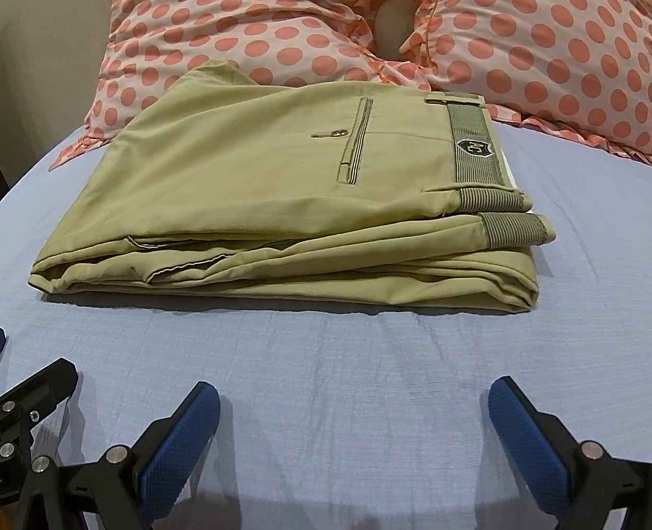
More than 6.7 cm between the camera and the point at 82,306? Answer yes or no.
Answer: yes
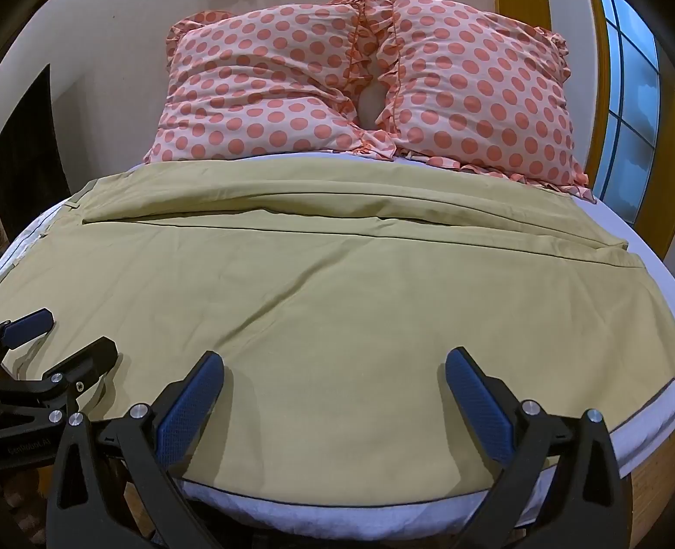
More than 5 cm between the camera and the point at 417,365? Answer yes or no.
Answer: yes
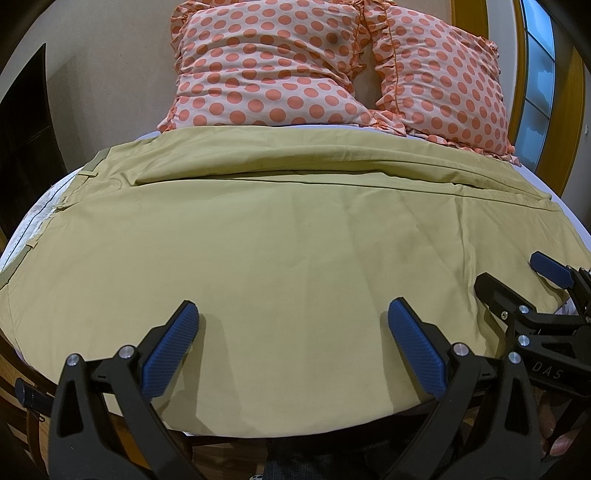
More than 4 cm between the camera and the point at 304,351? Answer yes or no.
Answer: yes
